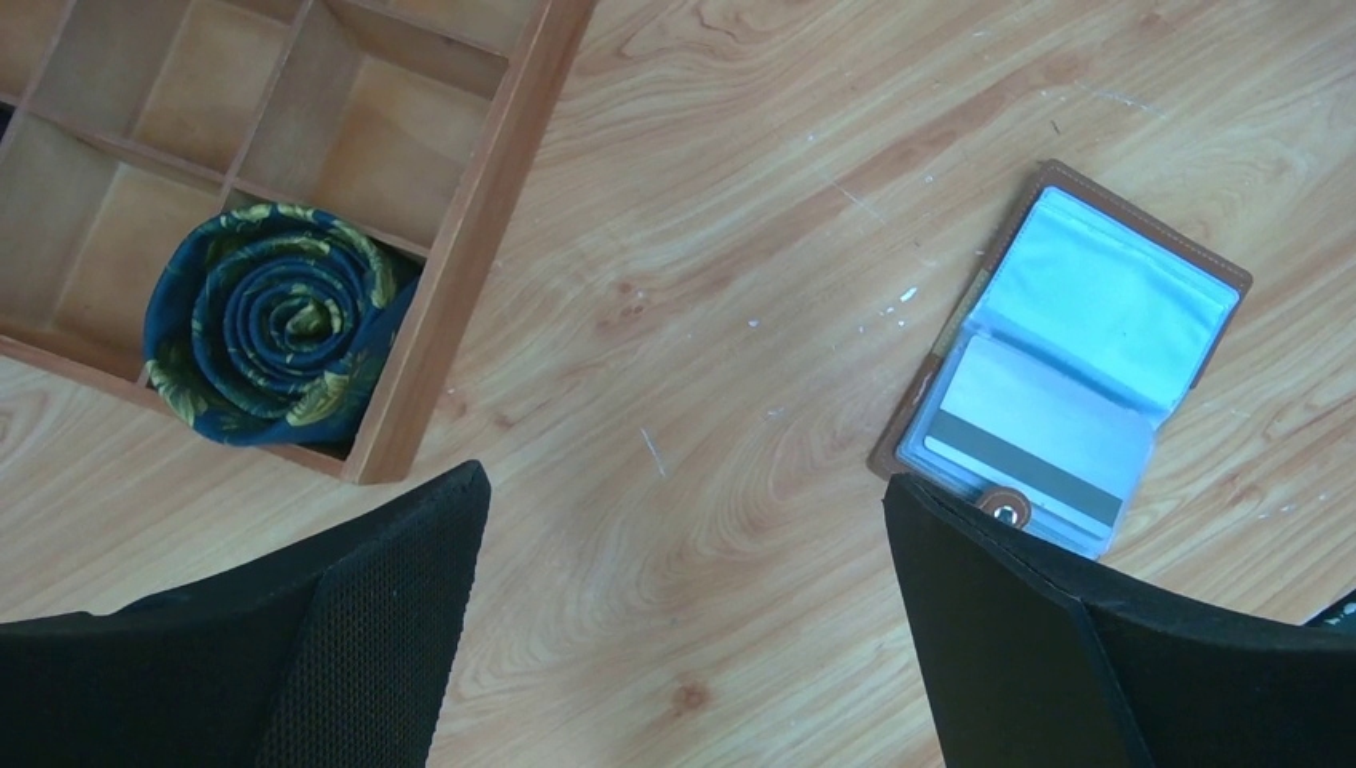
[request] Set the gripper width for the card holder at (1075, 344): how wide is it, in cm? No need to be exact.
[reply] ~10 centimetres.
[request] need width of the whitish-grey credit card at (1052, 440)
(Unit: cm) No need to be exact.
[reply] ~5 centimetres.
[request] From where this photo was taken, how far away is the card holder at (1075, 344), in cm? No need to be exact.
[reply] ~29 centimetres.
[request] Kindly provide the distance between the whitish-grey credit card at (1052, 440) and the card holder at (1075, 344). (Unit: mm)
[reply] ~42 millimetres.
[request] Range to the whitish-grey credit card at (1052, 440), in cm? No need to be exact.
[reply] ~29 centimetres.
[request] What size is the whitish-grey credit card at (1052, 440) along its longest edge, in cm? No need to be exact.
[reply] ~9 centimetres.
